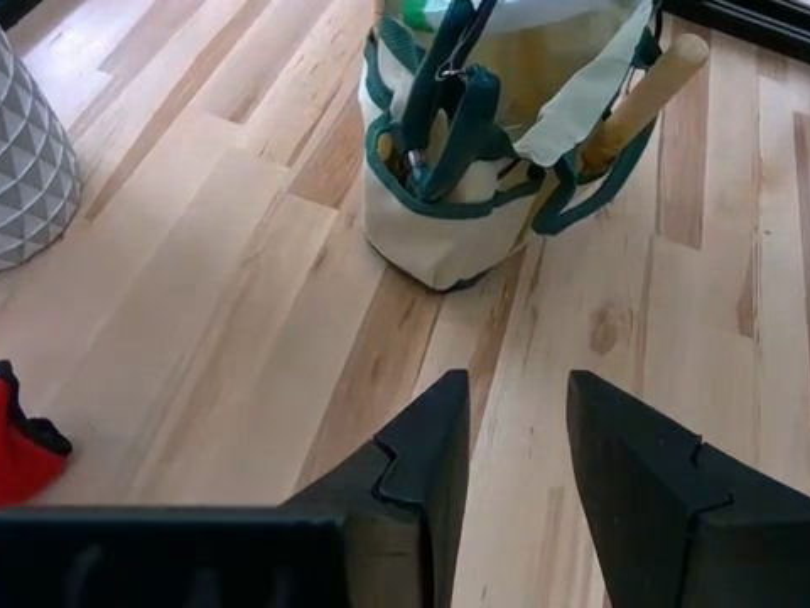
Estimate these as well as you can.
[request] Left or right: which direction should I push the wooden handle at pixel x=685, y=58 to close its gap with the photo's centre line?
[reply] Left.
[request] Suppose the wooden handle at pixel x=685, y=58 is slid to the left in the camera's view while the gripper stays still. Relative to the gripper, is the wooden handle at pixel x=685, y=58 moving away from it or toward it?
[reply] Toward it.
